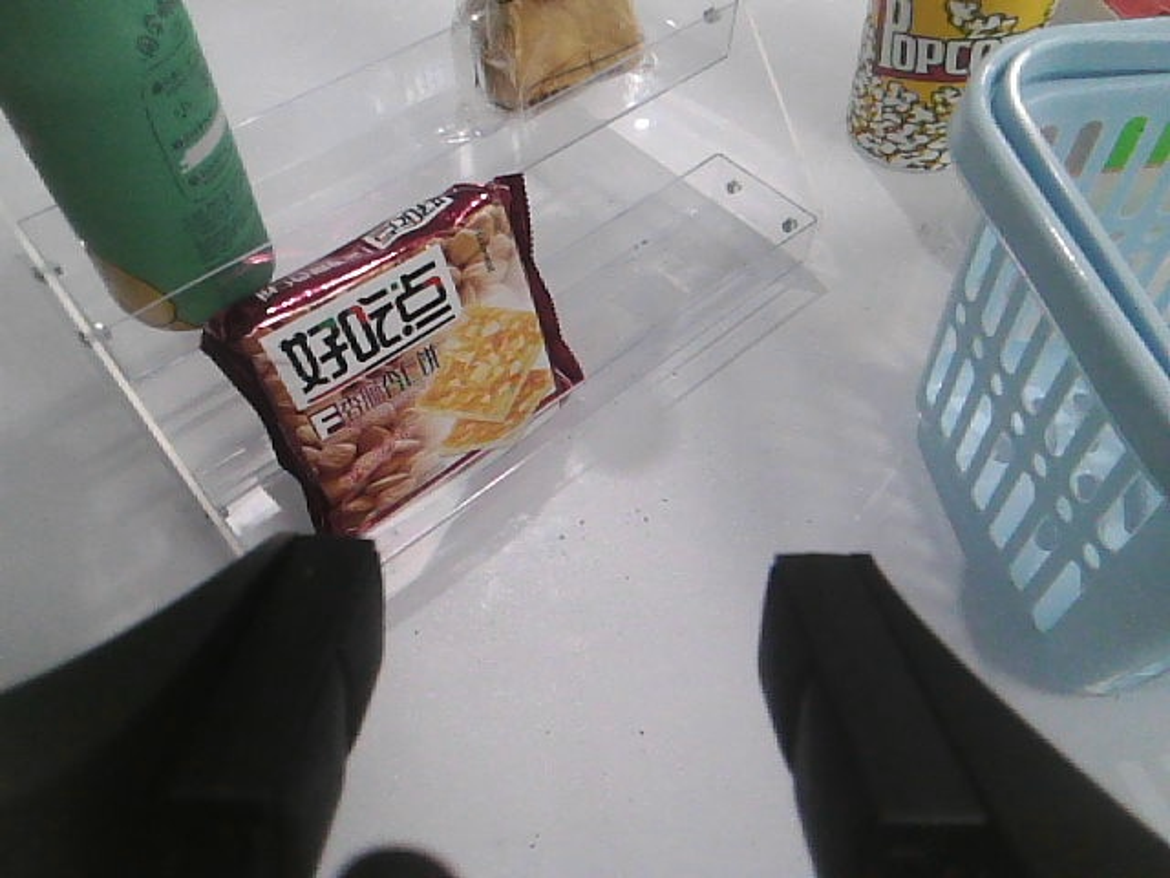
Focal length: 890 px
- camera-to-basket seen at (1046, 379) distance (inches): 13
- camera-to-green bottle seen at (106, 90) distance (inches): 11
- camera-to-yellow cup seen at (924, 46) distance (inches): 20
- camera-to-snack packet seen at (399, 357) distance (inches): 14
